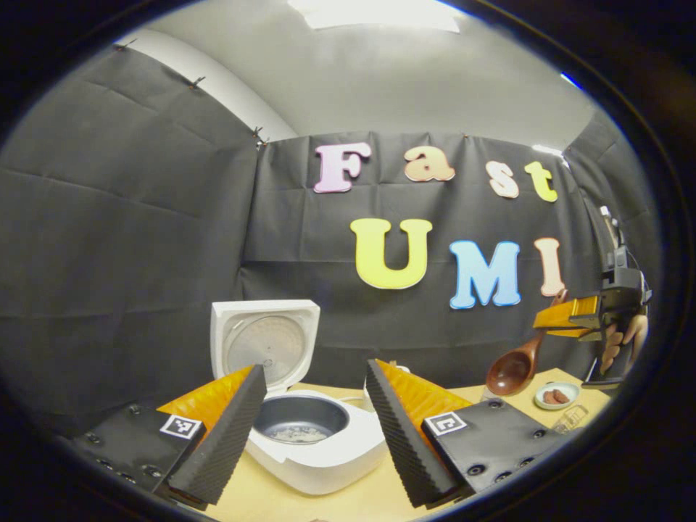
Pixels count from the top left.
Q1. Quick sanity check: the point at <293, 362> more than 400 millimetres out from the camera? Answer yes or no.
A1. Yes

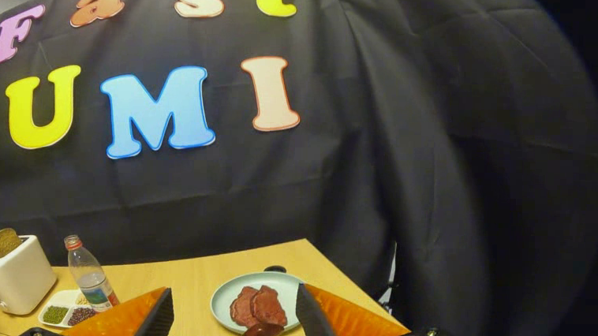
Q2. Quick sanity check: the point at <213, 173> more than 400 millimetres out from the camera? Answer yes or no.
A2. Yes

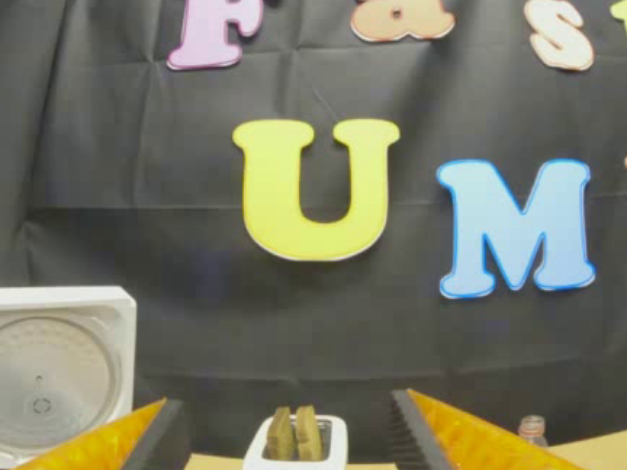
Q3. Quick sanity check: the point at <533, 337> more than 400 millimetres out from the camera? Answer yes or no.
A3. Yes

